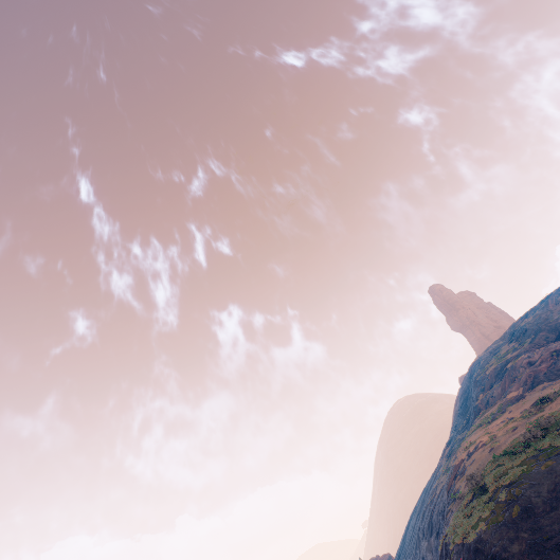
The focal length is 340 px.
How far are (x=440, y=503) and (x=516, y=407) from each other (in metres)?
11.9

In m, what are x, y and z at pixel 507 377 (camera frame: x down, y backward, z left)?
(12.21, -39.34, -28.23)

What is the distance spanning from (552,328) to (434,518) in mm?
29153

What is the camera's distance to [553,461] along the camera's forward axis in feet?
48.1

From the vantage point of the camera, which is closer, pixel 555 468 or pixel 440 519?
pixel 555 468

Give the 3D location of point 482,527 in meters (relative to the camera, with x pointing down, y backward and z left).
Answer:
(10.95, -13.71, -8.95)

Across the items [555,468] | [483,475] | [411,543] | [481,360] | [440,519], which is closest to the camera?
[555,468]

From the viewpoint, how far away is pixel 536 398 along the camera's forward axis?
95.3ft

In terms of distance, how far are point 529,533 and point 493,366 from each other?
41608 mm

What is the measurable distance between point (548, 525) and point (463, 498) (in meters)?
8.45

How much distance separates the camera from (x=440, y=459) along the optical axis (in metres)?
50.4

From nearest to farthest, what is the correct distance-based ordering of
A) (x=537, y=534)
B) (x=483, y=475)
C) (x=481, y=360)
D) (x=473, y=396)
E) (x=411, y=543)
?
(x=537, y=534), (x=483, y=475), (x=411, y=543), (x=473, y=396), (x=481, y=360)

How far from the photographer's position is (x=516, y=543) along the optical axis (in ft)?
39.2

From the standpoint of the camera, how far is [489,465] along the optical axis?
63.2 feet

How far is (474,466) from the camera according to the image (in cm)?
2312

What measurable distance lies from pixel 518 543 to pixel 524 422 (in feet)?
54.2

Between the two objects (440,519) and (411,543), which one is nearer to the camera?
(440,519)

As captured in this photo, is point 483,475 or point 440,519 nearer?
point 483,475

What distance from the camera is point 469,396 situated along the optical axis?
182 ft

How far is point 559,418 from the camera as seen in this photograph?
1922 centimetres

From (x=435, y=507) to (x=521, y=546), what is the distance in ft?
81.9

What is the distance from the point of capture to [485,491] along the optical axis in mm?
16468

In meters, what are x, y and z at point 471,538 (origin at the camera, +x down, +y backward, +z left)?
(11.45, -13.75, -8.51)
